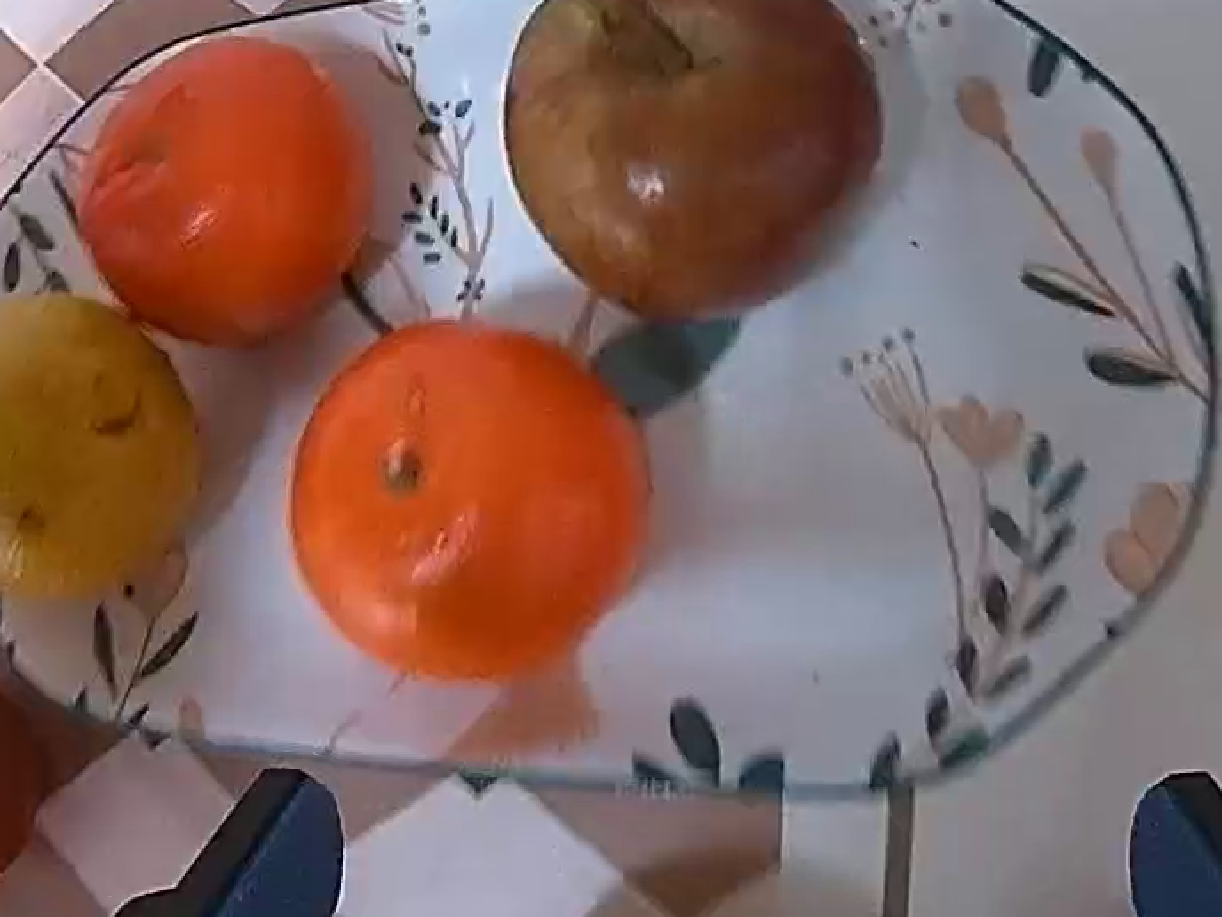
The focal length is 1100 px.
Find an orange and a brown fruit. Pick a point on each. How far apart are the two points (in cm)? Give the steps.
Orange: pixel (468, 507), depth ≈ 16.5 cm
Brown fruit: pixel (684, 98), depth ≈ 16.2 cm
Difference across the image ≈ 7.1 cm
Depth difference = 16.5 − 16.2 = 0.3 cm
Distance = √(difference across the image² + depth difference²) = √(7.1² + 0.3²) = 7.1 cm
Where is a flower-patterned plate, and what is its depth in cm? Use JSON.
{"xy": [931, 475], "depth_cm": 20.2}
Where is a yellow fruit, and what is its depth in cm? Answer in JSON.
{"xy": [52, 427], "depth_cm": 17.3}
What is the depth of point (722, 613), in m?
0.20
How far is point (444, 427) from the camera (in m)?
0.17
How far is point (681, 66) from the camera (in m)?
0.16
